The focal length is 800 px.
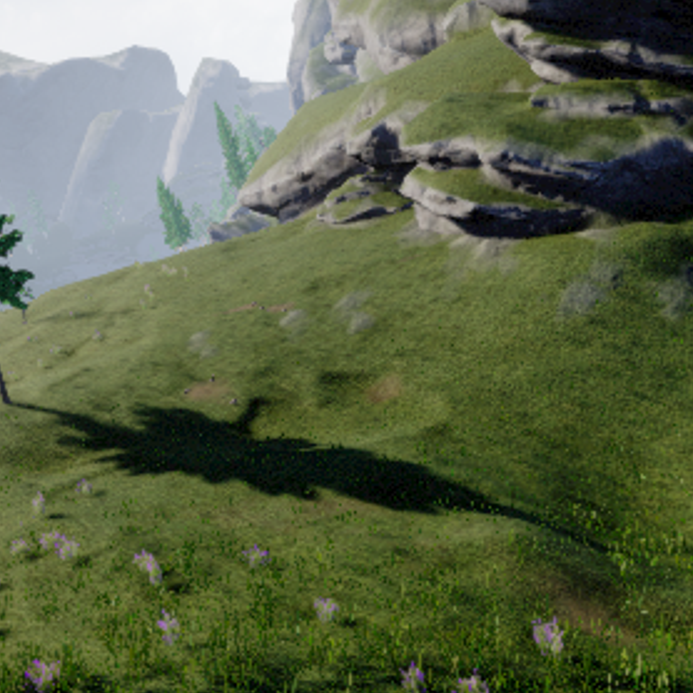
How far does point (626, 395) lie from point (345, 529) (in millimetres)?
12954

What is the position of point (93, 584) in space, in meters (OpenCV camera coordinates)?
(-6.59, 5.95, 21.22)

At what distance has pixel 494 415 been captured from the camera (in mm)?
31692

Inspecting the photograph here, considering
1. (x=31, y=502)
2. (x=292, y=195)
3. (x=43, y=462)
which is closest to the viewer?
(x=31, y=502)

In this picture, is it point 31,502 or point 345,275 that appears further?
point 345,275

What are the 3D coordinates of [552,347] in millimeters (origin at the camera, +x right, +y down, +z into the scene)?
(7672, -344, 34249)

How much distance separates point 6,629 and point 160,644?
168 inches

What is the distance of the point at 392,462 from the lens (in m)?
28.2

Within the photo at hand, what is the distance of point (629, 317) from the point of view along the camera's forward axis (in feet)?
114

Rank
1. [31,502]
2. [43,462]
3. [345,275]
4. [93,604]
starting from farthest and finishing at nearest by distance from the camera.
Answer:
[345,275], [43,462], [31,502], [93,604]

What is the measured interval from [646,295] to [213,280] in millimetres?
22965

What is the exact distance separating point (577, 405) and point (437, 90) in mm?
26117

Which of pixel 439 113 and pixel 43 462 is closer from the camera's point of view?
pixel 43 462

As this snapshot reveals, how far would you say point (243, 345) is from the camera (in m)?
38.0

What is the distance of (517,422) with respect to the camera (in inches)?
1231

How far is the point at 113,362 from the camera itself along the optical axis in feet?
126

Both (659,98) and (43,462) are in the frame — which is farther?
(659,98)

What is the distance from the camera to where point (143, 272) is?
53.2 meters

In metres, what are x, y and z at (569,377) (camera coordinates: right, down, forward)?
(7.88, 0.74, 32.83)

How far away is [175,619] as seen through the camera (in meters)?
18.0

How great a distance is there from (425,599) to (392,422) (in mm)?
11952

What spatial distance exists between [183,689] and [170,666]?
3.77ft

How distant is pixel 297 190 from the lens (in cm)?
6011
